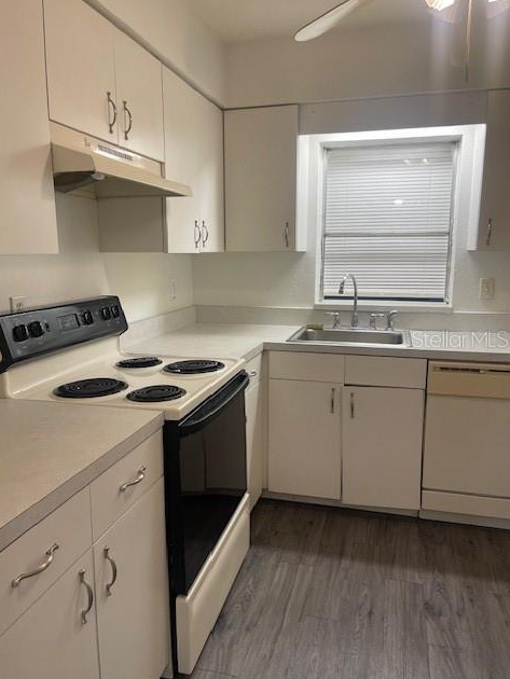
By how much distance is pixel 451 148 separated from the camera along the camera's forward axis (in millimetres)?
2915

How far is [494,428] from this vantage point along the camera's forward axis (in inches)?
95.9

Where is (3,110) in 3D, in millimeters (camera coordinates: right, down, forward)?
(-632, -576, 1298)

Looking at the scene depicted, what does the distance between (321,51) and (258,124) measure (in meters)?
0.48

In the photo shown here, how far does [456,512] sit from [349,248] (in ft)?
5.23

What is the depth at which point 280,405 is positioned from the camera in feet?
8.77

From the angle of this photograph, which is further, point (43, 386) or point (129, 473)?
point (43, 386)

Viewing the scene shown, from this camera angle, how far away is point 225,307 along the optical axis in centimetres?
329

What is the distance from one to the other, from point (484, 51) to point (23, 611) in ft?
9.55

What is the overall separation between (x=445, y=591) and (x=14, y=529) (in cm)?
181

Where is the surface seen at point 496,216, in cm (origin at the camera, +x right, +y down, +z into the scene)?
(122, -62, 261)

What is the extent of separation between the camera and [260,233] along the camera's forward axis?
116 inches

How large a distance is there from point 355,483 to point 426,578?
579 mm

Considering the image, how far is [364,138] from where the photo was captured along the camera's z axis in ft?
9.70

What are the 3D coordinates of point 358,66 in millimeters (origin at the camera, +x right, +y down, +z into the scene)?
(533, -1408, 2660)

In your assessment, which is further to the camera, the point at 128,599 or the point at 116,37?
the point at 116,37

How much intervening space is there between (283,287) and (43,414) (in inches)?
78.0

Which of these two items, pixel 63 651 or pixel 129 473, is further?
pixel 129 473

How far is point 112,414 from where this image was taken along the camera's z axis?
1469 mm

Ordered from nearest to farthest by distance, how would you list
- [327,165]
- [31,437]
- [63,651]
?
[63,651]
[31,437]
[327,165]

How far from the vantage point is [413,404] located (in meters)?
2.51

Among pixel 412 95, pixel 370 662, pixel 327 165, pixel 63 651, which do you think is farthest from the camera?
pixel 327 165

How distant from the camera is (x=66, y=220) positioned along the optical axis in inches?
80.0
